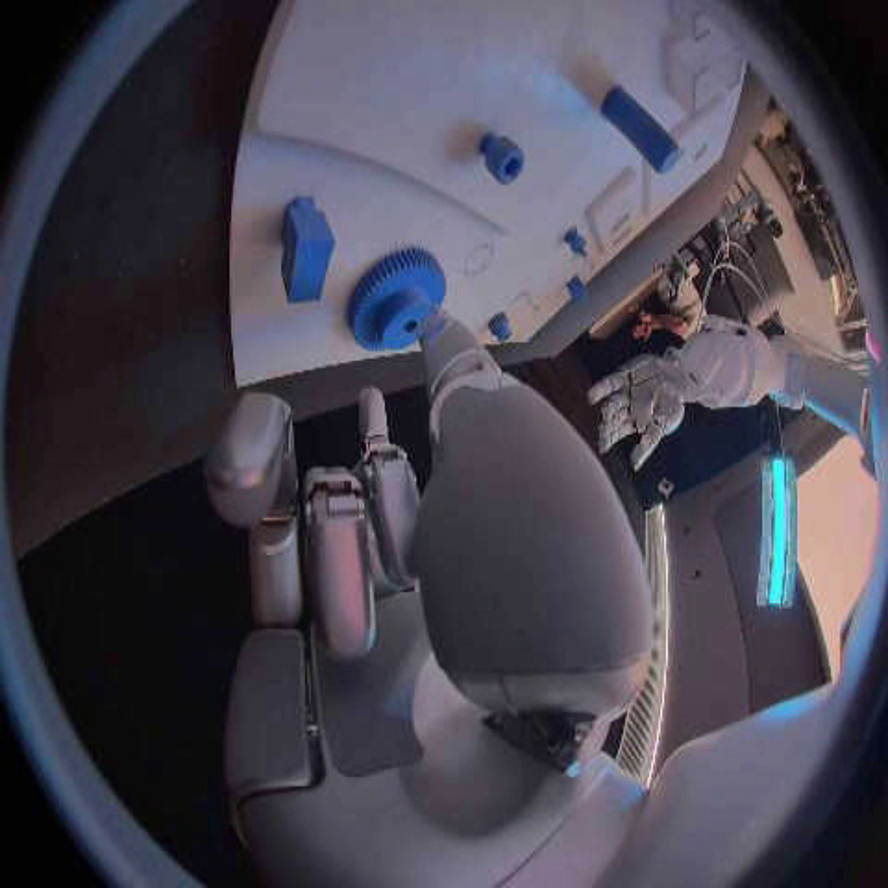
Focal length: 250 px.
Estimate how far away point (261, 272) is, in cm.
7.8
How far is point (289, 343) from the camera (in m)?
0.122
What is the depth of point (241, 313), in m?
0.085
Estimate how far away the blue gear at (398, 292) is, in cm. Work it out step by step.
Physical span: about 5.7 cm
Edge pixels: (363, 346), (427, 251)
Span in the image = sqrt((427 - 363)^2 + (346 - 251)^2) = 115 px
Distance from the camera = focal length * physical span / span in the image = 250 * 5.7 / 115 = 12.4 cm
